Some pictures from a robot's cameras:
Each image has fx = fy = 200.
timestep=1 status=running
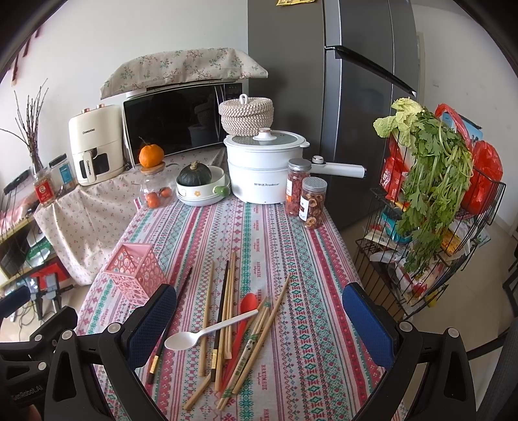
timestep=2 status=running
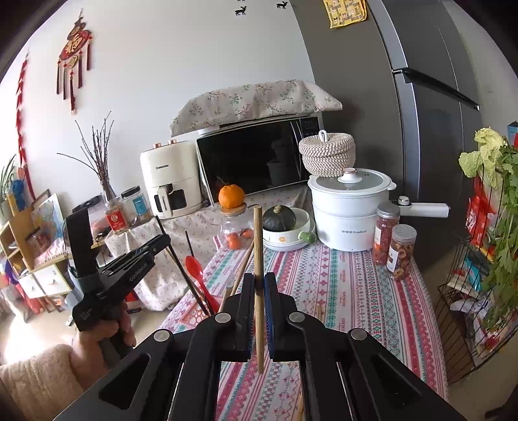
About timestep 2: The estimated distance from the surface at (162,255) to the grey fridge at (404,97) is 105 cm.
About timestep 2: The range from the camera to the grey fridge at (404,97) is 37 cm.
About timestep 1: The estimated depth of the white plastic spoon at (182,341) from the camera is 26 cm.
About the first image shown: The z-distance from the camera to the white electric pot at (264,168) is 48 cm.
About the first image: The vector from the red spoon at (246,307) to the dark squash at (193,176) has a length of 39 cm.
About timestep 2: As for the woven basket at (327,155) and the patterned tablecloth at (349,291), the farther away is the woven basket.
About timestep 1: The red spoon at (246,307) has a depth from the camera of 31 cm.
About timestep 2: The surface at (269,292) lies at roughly 10 cm from the camera.
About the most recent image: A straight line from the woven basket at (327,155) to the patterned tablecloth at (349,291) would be 33 cm long.
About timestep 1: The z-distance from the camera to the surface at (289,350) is 25 cm.
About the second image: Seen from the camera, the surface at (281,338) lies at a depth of 7 cm.
